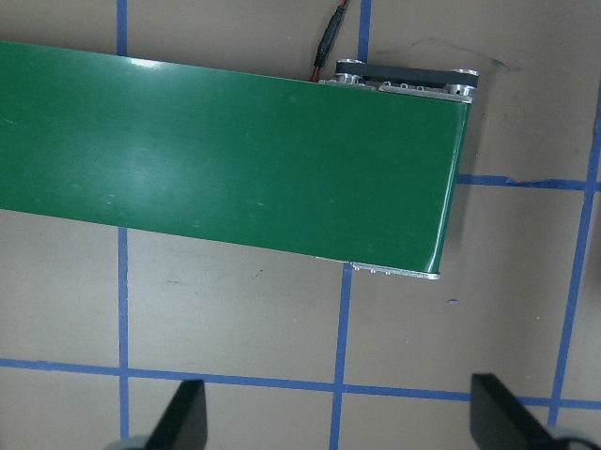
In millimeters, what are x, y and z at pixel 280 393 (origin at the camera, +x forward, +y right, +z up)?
(493, -29, -195)

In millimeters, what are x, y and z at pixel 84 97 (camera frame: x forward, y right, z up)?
(383, -197, 111)

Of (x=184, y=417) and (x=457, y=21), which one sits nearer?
(x=184, y=417)

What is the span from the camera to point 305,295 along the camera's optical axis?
47.3cm

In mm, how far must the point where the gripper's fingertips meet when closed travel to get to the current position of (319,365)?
340

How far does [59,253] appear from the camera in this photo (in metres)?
0.48

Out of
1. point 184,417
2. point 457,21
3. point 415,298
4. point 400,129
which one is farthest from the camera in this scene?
point 415,298

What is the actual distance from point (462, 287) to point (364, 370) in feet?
0.46

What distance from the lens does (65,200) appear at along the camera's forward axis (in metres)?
0.40

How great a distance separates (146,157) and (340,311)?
0.25 m

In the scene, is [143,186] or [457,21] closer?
[143,186]

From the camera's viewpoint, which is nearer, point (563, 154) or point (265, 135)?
point (265, 135)

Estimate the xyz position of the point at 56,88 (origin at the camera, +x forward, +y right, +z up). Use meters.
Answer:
(0.384, -0.221, 0.119)

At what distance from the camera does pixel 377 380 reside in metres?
0.48

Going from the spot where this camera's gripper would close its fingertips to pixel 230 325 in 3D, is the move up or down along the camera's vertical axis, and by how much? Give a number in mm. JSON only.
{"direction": "down", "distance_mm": 55}

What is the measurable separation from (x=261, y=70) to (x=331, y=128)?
11.6 cm

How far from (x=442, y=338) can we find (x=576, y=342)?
0.469 ft

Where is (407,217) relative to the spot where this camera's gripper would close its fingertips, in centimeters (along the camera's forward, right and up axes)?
(22.5, 7.9, 6.5)

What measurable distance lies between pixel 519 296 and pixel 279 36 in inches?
14.51

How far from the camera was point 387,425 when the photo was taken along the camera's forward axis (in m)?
0.49

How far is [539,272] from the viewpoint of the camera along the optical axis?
0.46 m

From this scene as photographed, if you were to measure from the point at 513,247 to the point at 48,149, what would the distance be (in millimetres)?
463

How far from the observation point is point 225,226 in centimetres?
39.3

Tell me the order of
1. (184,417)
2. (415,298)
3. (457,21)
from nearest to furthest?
1. (184,417)
2. (457,21)
3. (415,298)

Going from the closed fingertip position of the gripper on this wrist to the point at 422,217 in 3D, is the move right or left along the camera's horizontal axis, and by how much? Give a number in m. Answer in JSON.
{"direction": "right", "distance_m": 0.092}

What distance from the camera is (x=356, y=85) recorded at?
0.37m

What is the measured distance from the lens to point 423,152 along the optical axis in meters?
0.38
